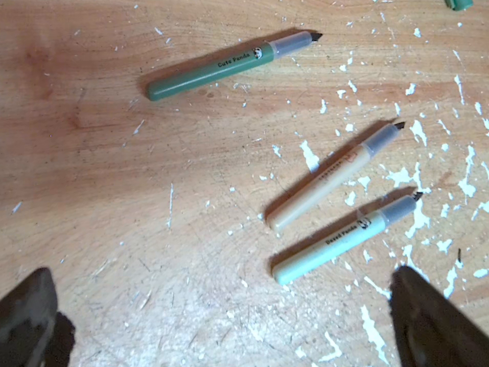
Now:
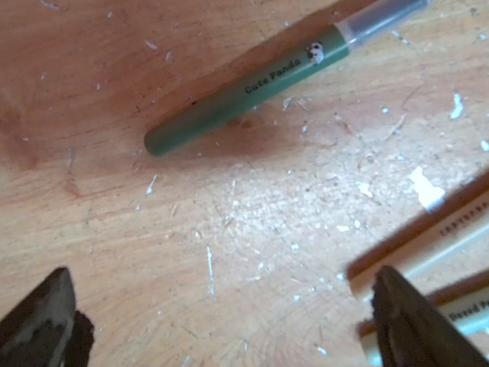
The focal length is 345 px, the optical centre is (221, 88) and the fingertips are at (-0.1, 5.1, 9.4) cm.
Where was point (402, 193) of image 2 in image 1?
[297, 156]
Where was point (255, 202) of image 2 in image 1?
[209, 151]
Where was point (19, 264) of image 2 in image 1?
[0, 184]
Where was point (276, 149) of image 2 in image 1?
[226, 115]
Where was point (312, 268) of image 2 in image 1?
[242, 207]
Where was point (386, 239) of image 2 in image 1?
[288, 189]
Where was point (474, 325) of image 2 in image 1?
[339, 258]
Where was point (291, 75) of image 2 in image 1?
[244, 64]
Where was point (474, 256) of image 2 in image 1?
[336, 206]
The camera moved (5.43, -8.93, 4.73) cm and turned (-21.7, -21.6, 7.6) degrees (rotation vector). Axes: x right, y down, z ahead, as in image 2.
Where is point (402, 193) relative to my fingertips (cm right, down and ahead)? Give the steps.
In image 1: (297, 156)
Lens distortion: small
With the camera's turn undone = (297, 156) rotated by (21.7, 21.6, -7.6) degrees = (457, 0)
Shift in y = 0 − 193 = -193 px
Pixels from centre = 0 − 88 = -88 px
Depth = (focal length × move down − pixels from centre × move ahead) ÷ shift = (345 × (-8.93) − (-88) × 4.73) ÷ (-193) = (-3080.85 − (-416.24)) ÷ (-193) = -2664.61 ÷ (-193) = 13.8 cm
Right of the camera ≈ 7.3 cm
Down from the camera ≈ 3.9 cm
From the fingertips = (right, down, depth) − fingertips = (7.3, 3.9, 13.8) − (-0.1, 5.1, 9.4) = (7.4, -1.2, 4.4) cm
If I closed now, would that point be between the fingertips? no
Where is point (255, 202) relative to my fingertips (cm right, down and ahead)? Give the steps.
In image 1: (209, 151)
Lens distortion: small
With the camera's turn undone = (209, 151) rotated by (21.7, 21.6, -7.6) degrees = (345, 9)
Shift in y = 9 − 202 = -193 px
Pixels from centre = 9 − 88 = -79 px
Depth = (focal length × move down − pixels from centre × move ahead) ÷ shift = (345 × (-8.93) − (-79) × 4.73) ÷ (-193) = (-3080.85 − (-373.67)) ÷ (-193) = -2707.18 ÷ (-193) = 14.0 cm
Right of the camera ≈ 1.4 cm
Down from the camera ≈ 4.3 cm
From the fingertips = (right, down, depth) − fingertips = (1.4, 4.3, 14.0) − (-0.1, 5.1, 9.4) = (1.5, -0.8, 4.6) cm
If I closed now, would that point be between the fingertips? no
